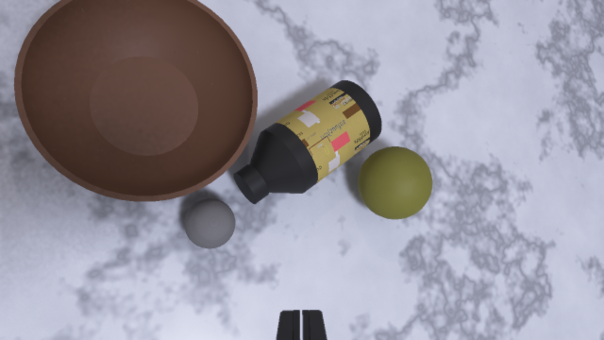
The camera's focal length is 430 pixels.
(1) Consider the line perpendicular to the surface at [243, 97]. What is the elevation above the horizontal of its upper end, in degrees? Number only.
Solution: 30
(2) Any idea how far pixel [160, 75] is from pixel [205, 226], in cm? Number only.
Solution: 13.4
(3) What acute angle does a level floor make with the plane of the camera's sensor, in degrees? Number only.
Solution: 22
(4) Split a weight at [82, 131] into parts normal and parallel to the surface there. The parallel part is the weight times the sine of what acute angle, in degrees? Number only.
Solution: 37
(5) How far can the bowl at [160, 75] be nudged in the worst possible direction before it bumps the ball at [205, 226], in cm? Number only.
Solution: 1.6
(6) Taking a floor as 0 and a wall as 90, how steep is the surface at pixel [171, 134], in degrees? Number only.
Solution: 0
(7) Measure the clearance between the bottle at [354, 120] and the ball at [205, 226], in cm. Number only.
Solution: 1.6
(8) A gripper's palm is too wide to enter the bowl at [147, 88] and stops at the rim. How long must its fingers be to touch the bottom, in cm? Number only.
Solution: 4.3
